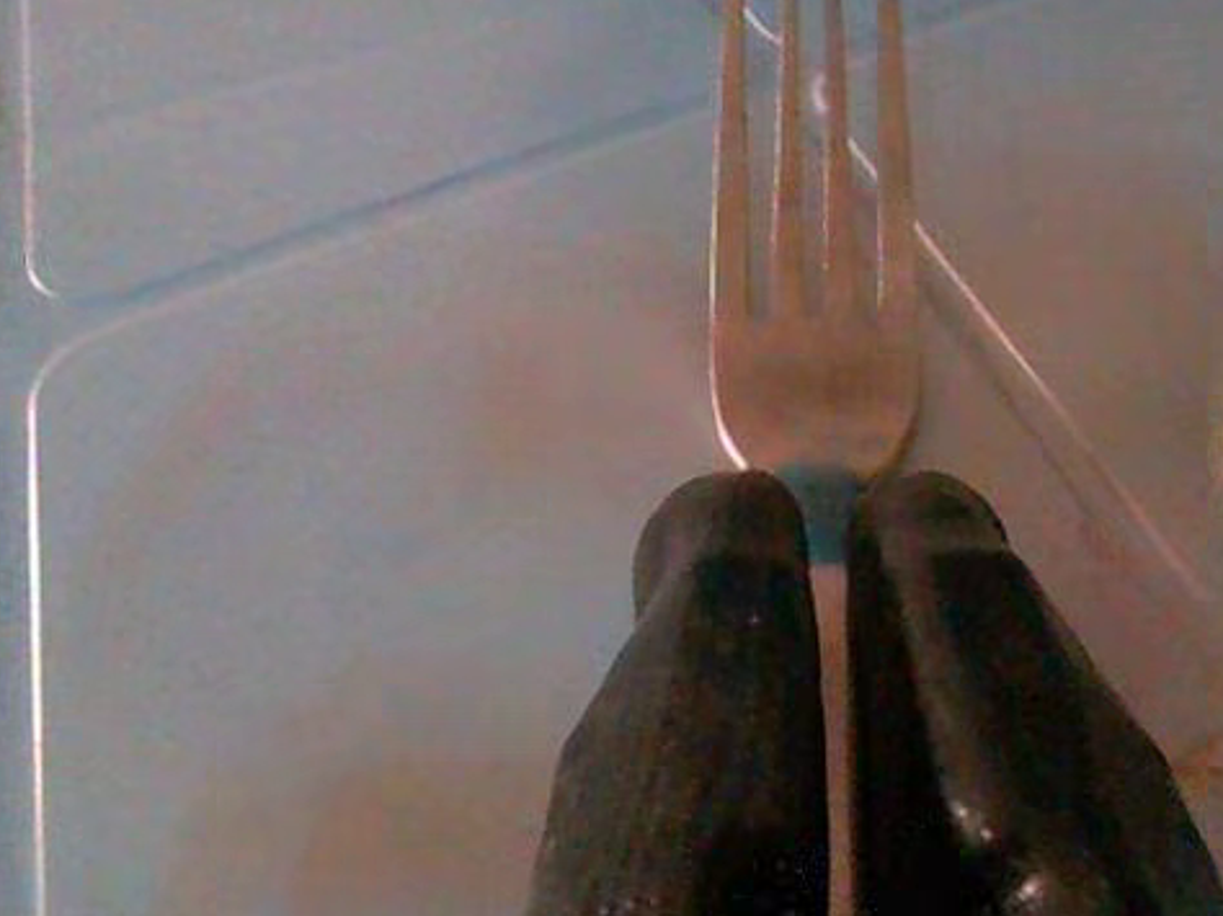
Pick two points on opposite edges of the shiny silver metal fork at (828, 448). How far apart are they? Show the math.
True size ≈ 2.0 cm
Opposite edges: (726, 448), (901, 448)
Size in the image = 901 - 726 = 175 px
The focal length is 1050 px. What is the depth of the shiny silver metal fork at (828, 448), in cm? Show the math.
Distance = focal length · true size / size in the image = 1050 · 2.0 / 175 = 12.0 cm
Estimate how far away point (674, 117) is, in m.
0.14
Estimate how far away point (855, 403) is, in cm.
11.8
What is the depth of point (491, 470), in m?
0.12
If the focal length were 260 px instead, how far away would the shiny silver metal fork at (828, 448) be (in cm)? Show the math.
Distance = focal length · true size / size in the image = 260 · 2.0 / 175 = 3.0 cm
